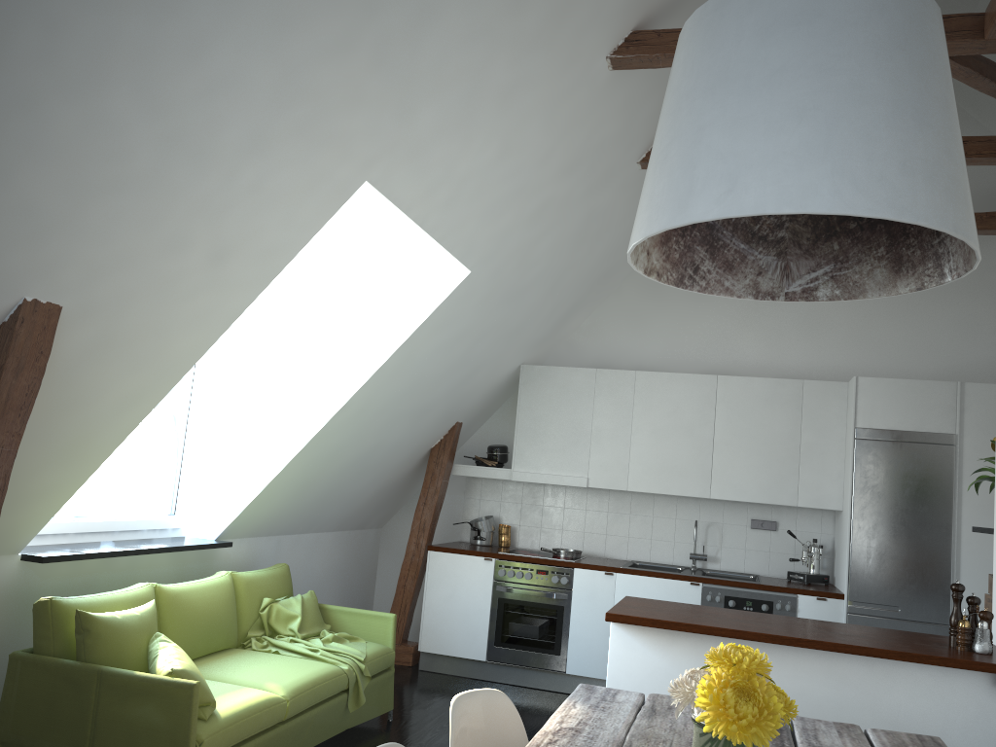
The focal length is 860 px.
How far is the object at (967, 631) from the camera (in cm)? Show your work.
Endpoints: (973, 613), (964, 650)
True size: about 16.4 cm
Size in pixels = sqrt((973 - 964)^2 + (650 - 613)^2) = 38 px
Depth = focal length * true size / size in pixels = 860 * 16.4 / 38 = 371.2 cm
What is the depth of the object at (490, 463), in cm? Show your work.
Endpoints: (472, 459), (504, 463)
True size: about 25.6 cm
Size in pixels = sqrt((504 - 472)^2 + (463 - 459)^2) = 32 px
Depth = focal length * true size / size in pixels = 860 * 25.6 / 32 = 688.0 cm
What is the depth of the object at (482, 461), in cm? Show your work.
Endpoints: (463, 456), (503, 465)
True size: about 33.5 cm
Size in pixels = sqrt((503 - 463)^2 + (465 - 456)^2) = 41 px
Depth = focal length * true size / size in pixels = 860 * 33.5 / 41 = 702.7 cm
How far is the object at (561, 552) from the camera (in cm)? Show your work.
Endpoints: (540, 550), (581, 554)
True size: about 31.6 cm
Size in pixels = sqrt((581 - 540)^2 + (554 - 550)^2) = 41 px
Depth = focal length * true size / size in pixels = 860 * 31.6 / 41 = 662.8 cm
